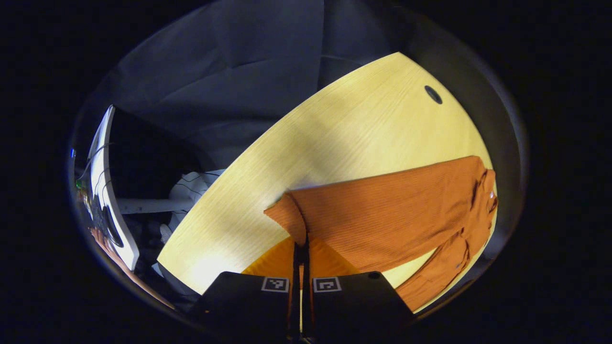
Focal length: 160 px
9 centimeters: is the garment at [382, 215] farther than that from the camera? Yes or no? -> yes
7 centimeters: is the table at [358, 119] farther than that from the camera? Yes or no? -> yes
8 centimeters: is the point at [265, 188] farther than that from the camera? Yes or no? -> yes
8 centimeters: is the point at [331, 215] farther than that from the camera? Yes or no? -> yes
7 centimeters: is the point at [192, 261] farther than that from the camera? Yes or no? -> yes
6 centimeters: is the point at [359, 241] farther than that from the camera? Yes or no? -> yes
